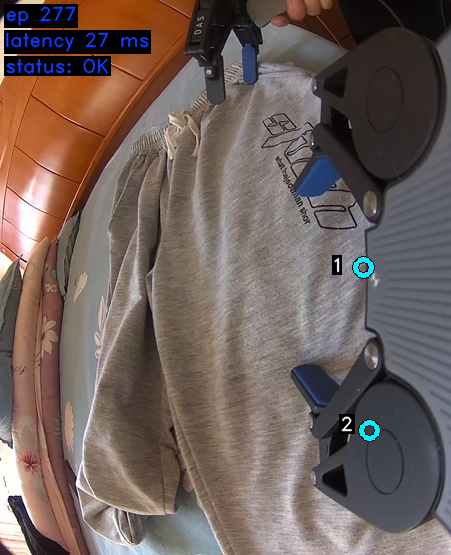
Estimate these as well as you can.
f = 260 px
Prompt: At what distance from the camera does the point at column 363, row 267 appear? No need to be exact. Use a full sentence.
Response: The z-distance from the camera to the point at column 363, row 267 is 127 mm.

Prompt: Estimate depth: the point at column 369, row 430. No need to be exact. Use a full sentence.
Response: In camera coordinates, the point at column 369, row 430 has a depth of 54 mm.

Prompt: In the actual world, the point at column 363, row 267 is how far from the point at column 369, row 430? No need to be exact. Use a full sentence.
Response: The Euclidean distance from the point at column 363, row 267 to the point at column 369, row 430 measures 93 mm.

